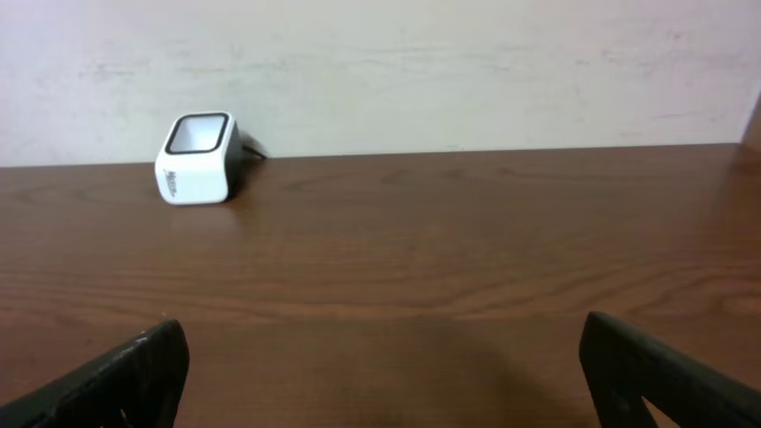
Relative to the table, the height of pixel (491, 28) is eighteen centimetres.
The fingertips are sixteen centimetres off the table.
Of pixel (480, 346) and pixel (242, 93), pixel (480, 346) is lower.
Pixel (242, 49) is sixteen centimetres above the table.
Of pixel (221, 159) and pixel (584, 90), pixel (584, 90) is higher.
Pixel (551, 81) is ten centimetres above the table.
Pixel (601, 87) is nine centimetres above the table.
